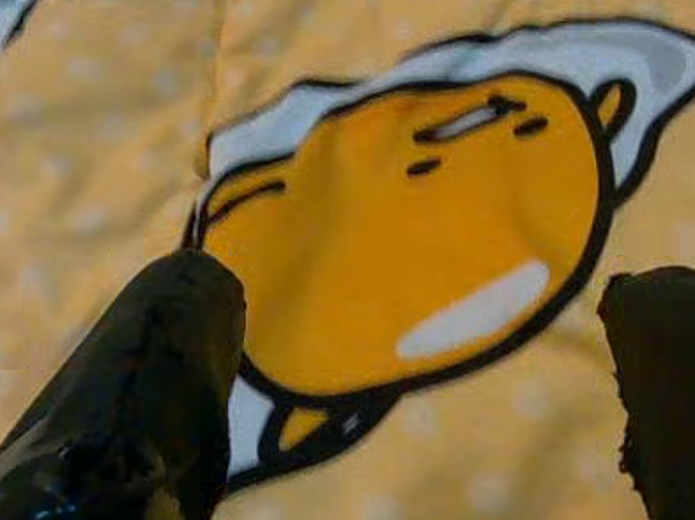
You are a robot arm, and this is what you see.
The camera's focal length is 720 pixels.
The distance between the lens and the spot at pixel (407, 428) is 19.8 cm.
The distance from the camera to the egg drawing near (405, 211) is 23.2 cm.
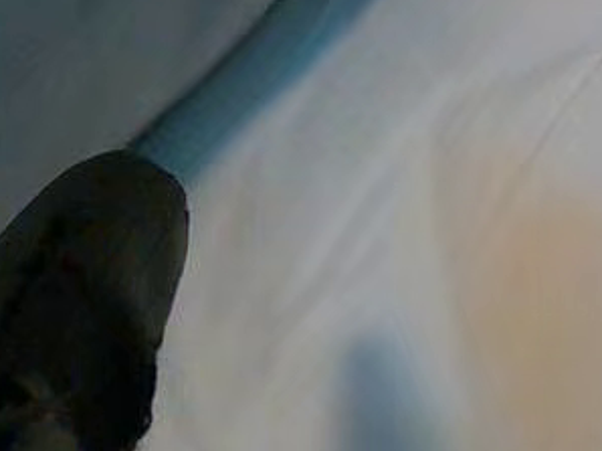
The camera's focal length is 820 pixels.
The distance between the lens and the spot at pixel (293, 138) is 20.1 cm.
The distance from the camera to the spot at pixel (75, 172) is 9.3 cm.
